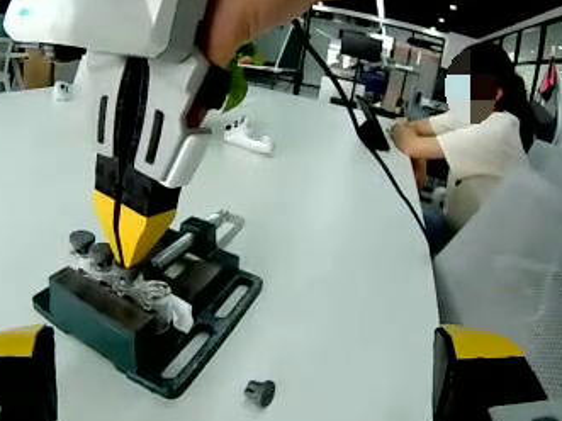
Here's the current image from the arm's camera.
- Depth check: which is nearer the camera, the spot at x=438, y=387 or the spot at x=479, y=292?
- the spot at x=438, y=387
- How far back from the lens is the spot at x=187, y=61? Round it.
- 13 cm
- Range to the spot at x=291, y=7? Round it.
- 14 cm
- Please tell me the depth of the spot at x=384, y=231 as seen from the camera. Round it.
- 43 cm
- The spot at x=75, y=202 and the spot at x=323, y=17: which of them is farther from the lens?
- the spot at x=323, y=17
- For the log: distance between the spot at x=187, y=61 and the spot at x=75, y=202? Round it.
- 28 cm
